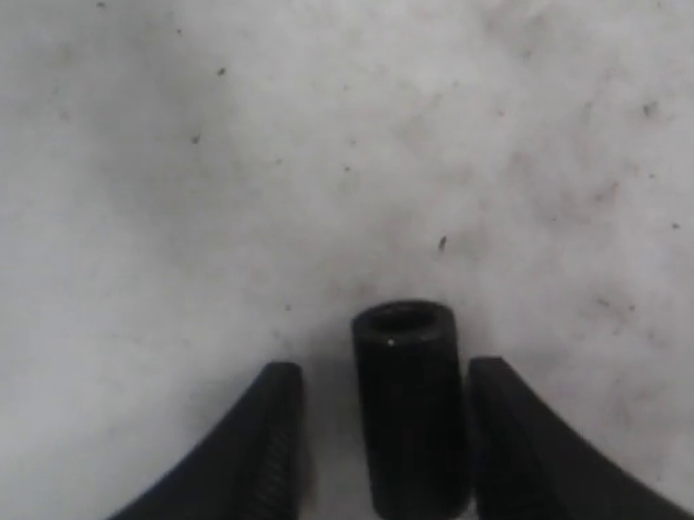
How far is the black sleeve located at <409, 411> from where the picture was taken? Answer in cm. 11.0 centimetres
depth of the spot at <431, 36>
Answer in cm. 10.8 centimetres
Any idea how far the black sleeve located at <409, 411> is from the spot at <262, 368>? Answer in cm. 2.8 centimetres
What's the length of the vector from the spot at <679, 211> to the spot at <481, 267>? Answer in cm. 3.7 centimetres
Depth reading at the spot at <152, 419>? Answer in cm. 12.4 centimetres
Please report the distance between the lens and the spot at <679, 211>. Answer in cm. 11.8 centimetres
